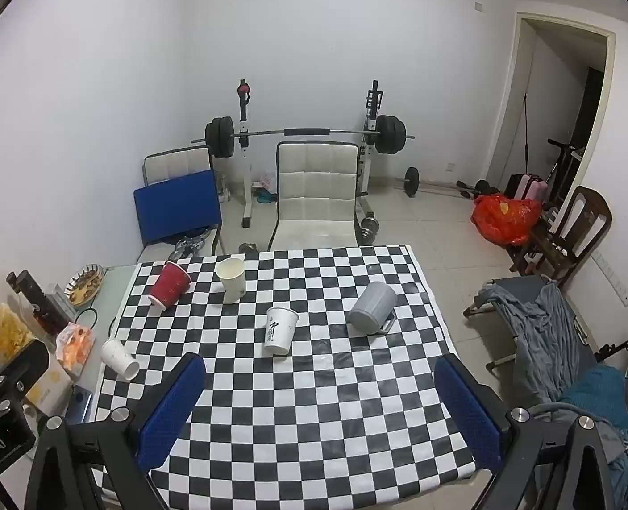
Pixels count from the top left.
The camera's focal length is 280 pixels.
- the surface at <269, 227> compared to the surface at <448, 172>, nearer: surface at <269, 227>
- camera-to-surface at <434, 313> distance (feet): 2
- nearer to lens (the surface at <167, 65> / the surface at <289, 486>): surface at <289, 486>
